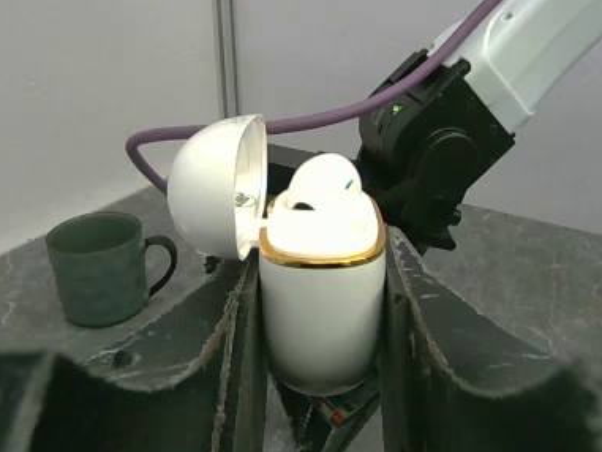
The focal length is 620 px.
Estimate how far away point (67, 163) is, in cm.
84.2
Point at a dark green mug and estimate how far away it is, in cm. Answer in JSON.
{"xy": [78, 241], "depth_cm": 62.9}
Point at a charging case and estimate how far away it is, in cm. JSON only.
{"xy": [319, 237], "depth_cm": 10.6}
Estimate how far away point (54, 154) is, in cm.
82.1
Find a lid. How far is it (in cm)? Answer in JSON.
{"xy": [218, 171], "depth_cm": 11.2}
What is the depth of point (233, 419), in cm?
7.8
